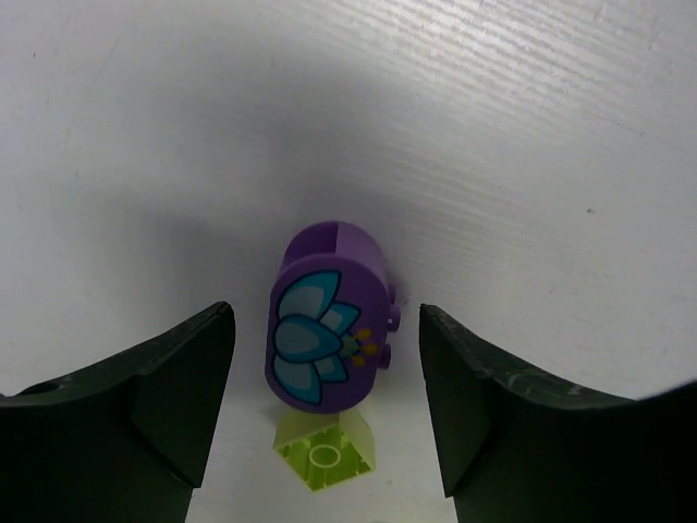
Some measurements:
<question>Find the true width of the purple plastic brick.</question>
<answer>About 4.2 cm.</answer>
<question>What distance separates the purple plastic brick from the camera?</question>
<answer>That's 13.6 cm.</answer>
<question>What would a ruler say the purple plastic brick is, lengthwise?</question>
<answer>6.9 cm end to end.</answer>
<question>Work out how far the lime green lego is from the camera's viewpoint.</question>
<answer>About 17.4 cm from the camera.</answer>
